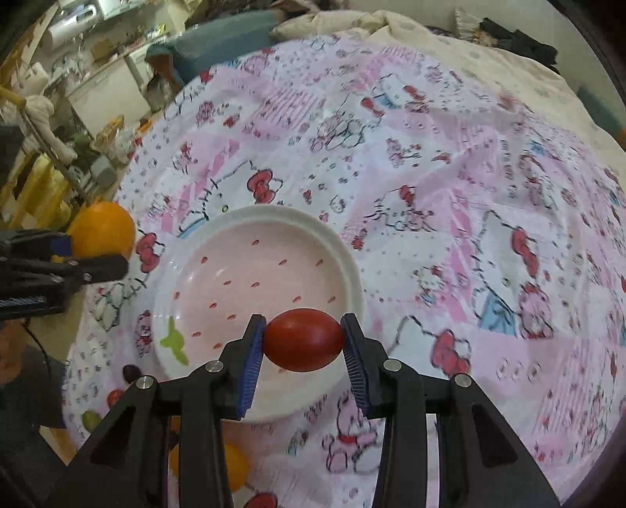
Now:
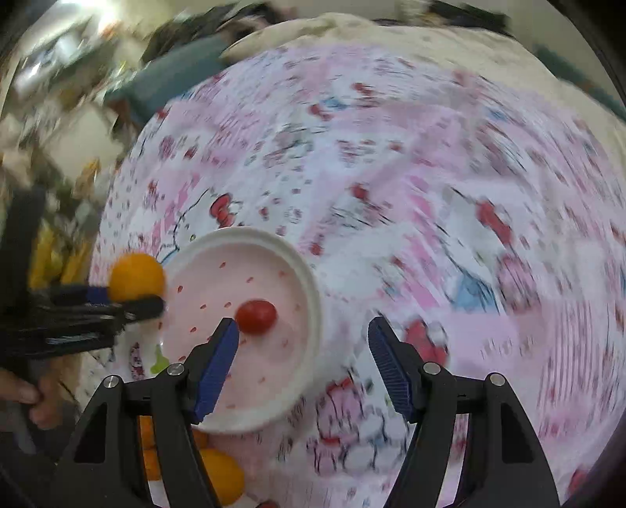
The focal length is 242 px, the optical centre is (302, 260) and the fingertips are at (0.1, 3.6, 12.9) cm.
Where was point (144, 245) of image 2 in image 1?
[169, 208]
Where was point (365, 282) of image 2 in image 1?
[402, 284]
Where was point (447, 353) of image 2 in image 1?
[468, 365]
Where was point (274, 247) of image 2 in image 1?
[316, 233]
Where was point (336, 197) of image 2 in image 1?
[382, 194]
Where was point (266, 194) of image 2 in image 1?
[310, 177]
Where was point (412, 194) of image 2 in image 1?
[453, 206]
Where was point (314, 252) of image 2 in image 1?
[355, 245]
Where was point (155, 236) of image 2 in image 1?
[183, 200]
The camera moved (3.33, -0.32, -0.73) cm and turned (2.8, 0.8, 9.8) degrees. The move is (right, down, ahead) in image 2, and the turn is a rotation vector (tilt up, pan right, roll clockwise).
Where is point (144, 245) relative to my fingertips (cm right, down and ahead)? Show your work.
Match in image 1: (169, 208)
Lens distortion: too large to triangulate
Estimated depth: about 27.5 cm
Right of the camera: about -21.4 cm
Down from the camera: about -2.0 cm
From the fingertips = (right, down, depth) - fingertips = (-21.4, -2.0, 27.5) - (0.1, 3.6, 12.9) = (-21.5, -5.6, 14.6) cm
Would the fingertips close on that exact spot? no
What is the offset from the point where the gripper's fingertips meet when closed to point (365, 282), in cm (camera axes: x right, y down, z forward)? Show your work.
Match in image 1: (402, 284)
Lens distortion: too large to triangulate
Estimated depth: about 20.4 cm
Right of the camera = (x - centre x) * depth / focal length = (365 - 302) * 20.4 / 242 = 5.3 cm
Down from the camera = (y - centre y) * depth / focal length = (282 - 260) * 20.4 / 242 = 1.9 cm
From the fingertips = (right, down, depth) - fingertips = (5.3, 1.9, 20.4) - (0.1, 3.6, 12.9) = (5.2, -1.7, 7.5) cm
Would the fingertips close on that exact spot? no
